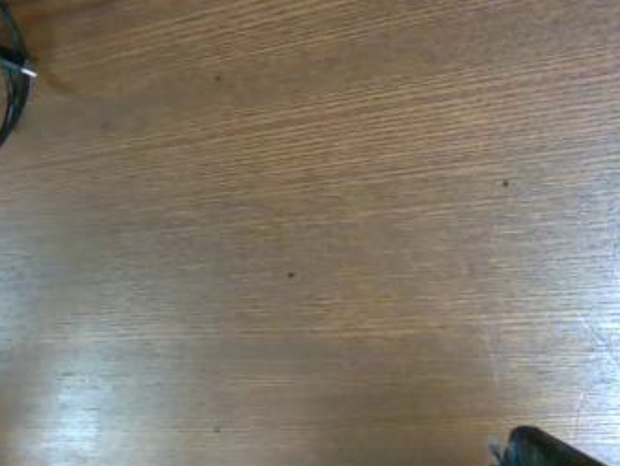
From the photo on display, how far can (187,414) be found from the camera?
33.9 centimetres

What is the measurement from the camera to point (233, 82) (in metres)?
0.27

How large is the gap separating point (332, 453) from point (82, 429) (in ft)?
0.50

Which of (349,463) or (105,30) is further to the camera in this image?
(349,463)

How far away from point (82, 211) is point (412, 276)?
169 mm

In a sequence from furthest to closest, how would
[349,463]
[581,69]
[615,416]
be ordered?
[349,463] → [615,416] → [581,69]

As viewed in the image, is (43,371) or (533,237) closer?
(533,237)

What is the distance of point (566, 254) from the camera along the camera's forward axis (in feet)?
0.90

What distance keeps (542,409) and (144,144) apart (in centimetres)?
22.5

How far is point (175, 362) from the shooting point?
1.075 ft

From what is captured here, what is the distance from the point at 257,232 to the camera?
293 mm

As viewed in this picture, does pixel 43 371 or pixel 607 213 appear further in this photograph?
pixel 43 371

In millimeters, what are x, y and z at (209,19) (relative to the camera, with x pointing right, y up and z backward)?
(-44, 93, -260)

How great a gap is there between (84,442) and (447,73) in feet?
0.97

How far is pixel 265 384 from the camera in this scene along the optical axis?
32.2 cm

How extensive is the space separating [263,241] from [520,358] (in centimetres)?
12.9

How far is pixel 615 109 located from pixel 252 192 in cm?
15.0

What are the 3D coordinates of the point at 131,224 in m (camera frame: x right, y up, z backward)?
(-0.092, 0.004, -0.302)

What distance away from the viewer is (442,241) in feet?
0.92

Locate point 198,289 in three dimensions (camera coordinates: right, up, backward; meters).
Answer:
(-0.059, -0.029, -0.309)

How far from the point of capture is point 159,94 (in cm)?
27.6

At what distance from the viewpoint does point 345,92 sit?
0.26 metres

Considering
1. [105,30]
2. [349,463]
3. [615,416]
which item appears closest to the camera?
[105,30]
